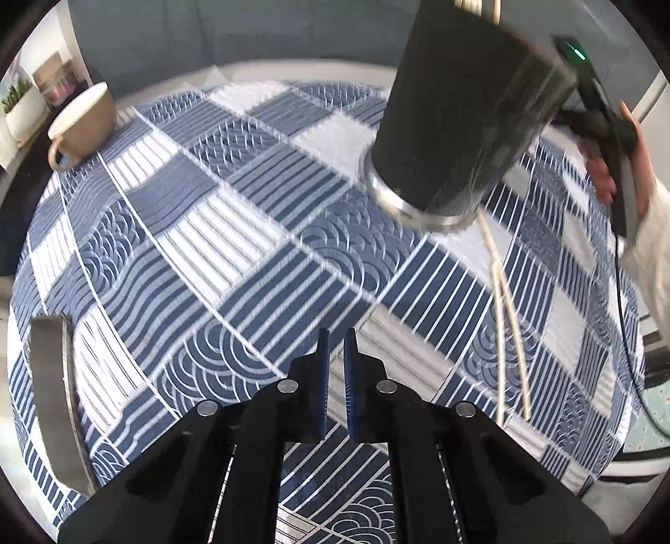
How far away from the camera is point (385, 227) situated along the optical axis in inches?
7.55

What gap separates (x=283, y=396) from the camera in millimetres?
75

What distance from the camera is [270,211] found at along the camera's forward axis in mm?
185

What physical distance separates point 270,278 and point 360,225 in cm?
7.6

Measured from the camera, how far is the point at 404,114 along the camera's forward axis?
0.448 feet

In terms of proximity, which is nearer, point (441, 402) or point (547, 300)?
point (441, 402)

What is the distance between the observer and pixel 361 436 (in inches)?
2.53

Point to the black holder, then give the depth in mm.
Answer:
(465, 125), 113 mm

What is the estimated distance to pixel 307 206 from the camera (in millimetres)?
190

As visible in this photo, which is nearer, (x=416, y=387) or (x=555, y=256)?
(x=416, y=387)

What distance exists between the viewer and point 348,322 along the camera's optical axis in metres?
0.162

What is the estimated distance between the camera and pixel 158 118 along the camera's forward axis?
0.714 feet

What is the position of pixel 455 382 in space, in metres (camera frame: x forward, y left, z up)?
(0.155, -0.085, -0.077)

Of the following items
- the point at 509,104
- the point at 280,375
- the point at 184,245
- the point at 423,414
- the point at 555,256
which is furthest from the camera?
the point at 555,256

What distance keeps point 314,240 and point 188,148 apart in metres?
0.163

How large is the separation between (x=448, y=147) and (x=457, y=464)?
15.6 centimetres

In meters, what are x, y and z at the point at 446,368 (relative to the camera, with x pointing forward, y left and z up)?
(0.158, -0.078, -0.066)

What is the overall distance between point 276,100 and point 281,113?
0.102ft
